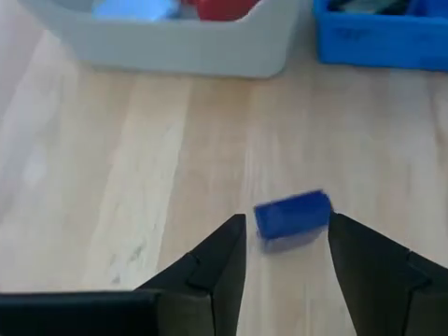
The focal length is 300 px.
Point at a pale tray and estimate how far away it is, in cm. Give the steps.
Pixel: (172, 42)
Edges: (62, 39), (291, 39)
Span in the image = 291 - 62 = 229 px
Actual span: about 16.4 cm
Depth = focal length * actual span / span in the image = 300 * 16.4 / 229 = 21.5 cm
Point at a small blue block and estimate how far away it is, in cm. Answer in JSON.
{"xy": [292, 217], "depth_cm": 14.1}
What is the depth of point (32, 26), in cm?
26.8
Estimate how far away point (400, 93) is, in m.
0.237
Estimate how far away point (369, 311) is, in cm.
7.6
